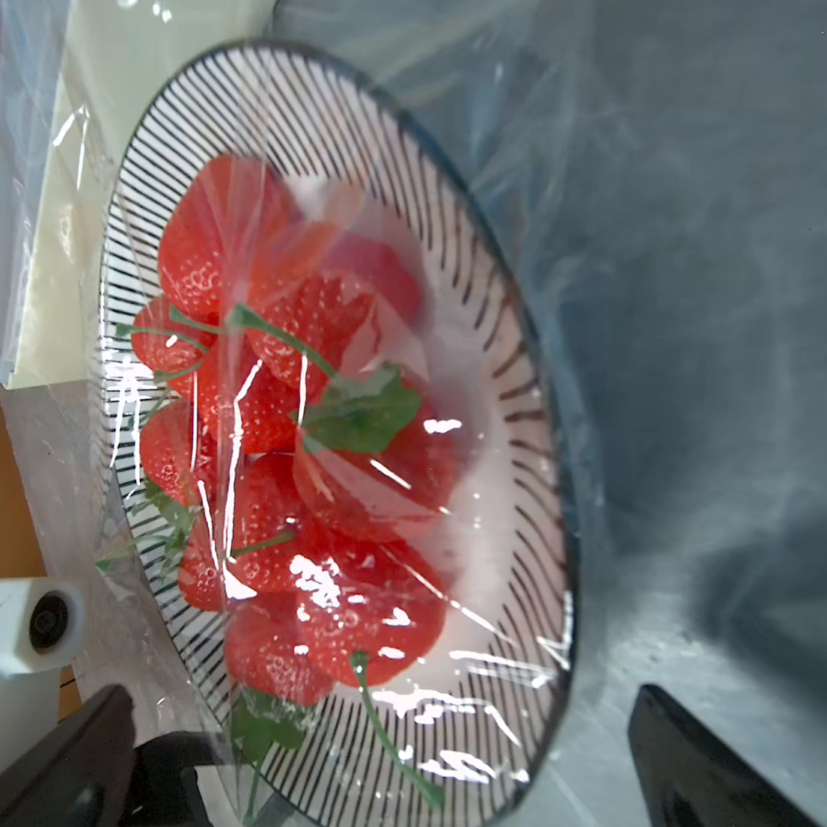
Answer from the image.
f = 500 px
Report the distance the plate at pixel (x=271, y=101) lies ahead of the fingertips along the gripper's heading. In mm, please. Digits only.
70
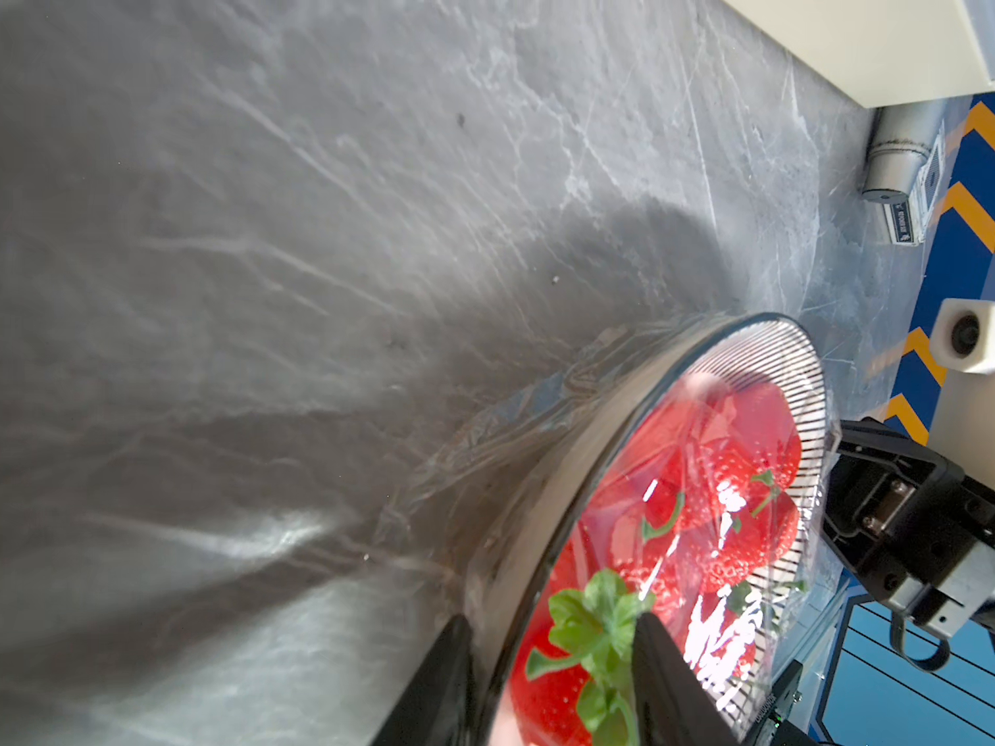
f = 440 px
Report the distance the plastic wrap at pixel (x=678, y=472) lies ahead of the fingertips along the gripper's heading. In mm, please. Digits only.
38
